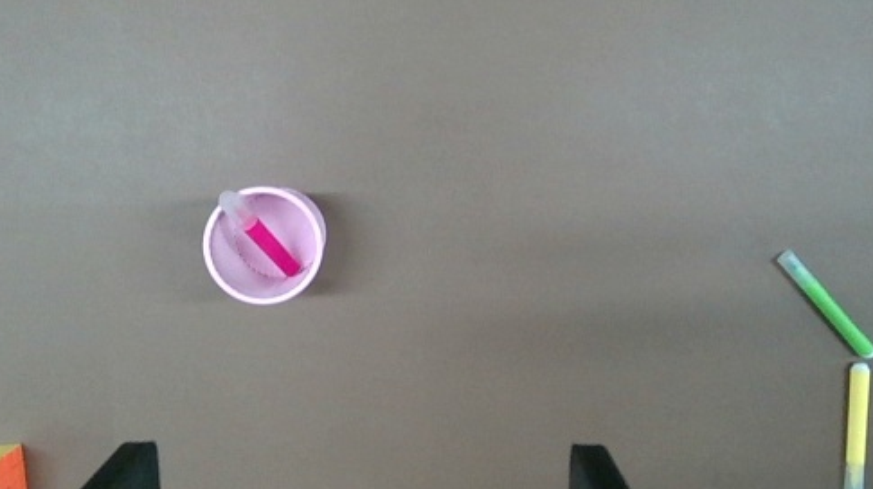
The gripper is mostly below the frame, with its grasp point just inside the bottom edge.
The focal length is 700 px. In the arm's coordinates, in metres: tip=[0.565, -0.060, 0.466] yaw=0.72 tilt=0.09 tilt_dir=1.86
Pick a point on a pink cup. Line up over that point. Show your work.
Pink cup: at (236, 261)
Going straight down, the gripper lands at: (379, 289)
Gap right in the picture ≈ -0.119 m
Gap up in the picture ≈ 0.031 m
Picture right, in the arm's axes = (cos(yaw), sin(yaw)) = (cos(0.72), sin(0.72)) = (0.752, 0.659)
Picture up, in the arm's axes = (-sin(yaw), cos(yaw)) = (-0.659, 0.752)
Move = gap right × picture right + gap up × picture up = -0.119 × (0.752, 0.659) + 0.031 × (-0.659, 0.752) = (-0.110, -0.055) m
Goal = tip + move = (0.565, -0.060) + (-0.110, -0.055) = (0.455, -0.115) m
Distance to move = √((-0.110)² + (-0.055)²) = 0.123 m
Lined up to begin with (within 0.02 m)? 0.123 ≥ 0.02, so no
